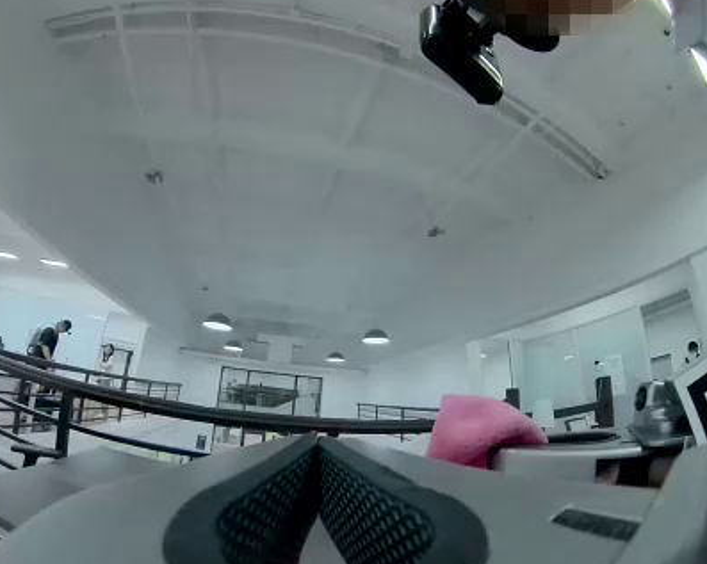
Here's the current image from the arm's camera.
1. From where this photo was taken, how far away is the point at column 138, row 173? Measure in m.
2.75
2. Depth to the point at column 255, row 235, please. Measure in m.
4.13
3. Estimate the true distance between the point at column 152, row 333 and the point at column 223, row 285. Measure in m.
1.91
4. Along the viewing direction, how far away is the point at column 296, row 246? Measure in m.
4.43
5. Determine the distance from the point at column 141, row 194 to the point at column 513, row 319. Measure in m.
5.55
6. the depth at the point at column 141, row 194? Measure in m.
3.04
